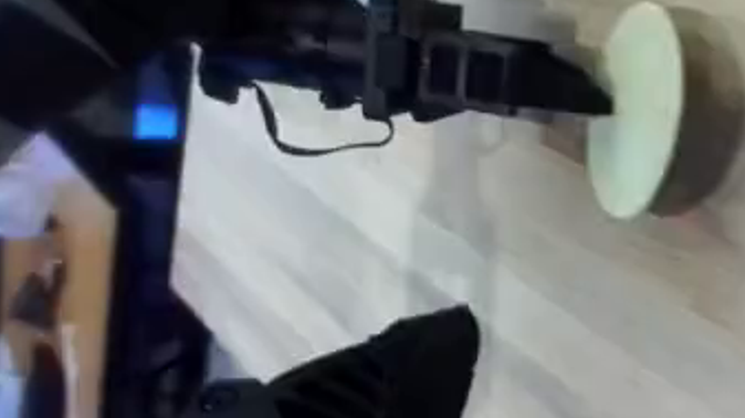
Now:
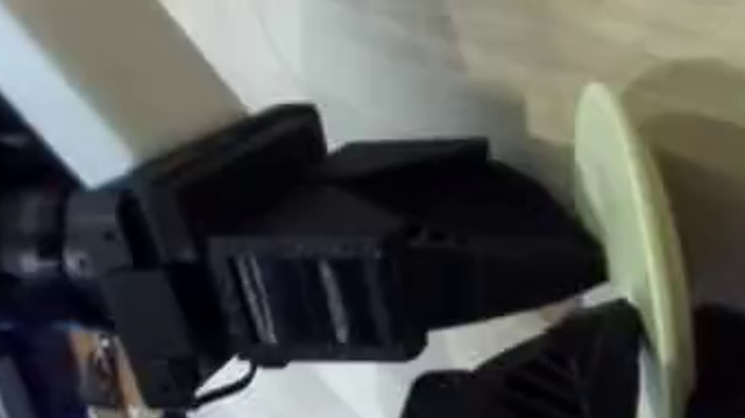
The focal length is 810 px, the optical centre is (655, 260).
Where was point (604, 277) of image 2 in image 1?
[610, 111]
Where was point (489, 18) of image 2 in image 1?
out of view
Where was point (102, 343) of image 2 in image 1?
[52, 262]
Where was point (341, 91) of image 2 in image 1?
hidden
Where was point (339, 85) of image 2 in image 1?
hidden
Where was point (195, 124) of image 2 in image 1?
out of view
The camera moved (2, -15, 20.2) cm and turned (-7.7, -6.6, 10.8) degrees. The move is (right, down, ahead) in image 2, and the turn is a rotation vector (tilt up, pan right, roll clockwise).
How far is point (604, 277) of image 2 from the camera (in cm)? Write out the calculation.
In image 1: (610, 111)
Lens distortion: small
Without the rotation = (610, 111) rotated by (7.7, 6.6, -10.8) degrees = (665, -1)
Shift in y = -1 − 277 = -278 px
Pixels from centre = -1 − 260 = -261 px
Depth = (focal length × move down − pixels from centre × move ahead) ÷ shift = (810 × (-15) − (-261) × 20.2) ÷ (-278) = (-12150 − (-5272.2)) ÷ (-278) = -6877.8 ÷ (-278) = 24.7 cm
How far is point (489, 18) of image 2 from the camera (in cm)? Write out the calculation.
In image 1: out of view, so can't triangulate
Estimated depth ≈ 26.9 cm
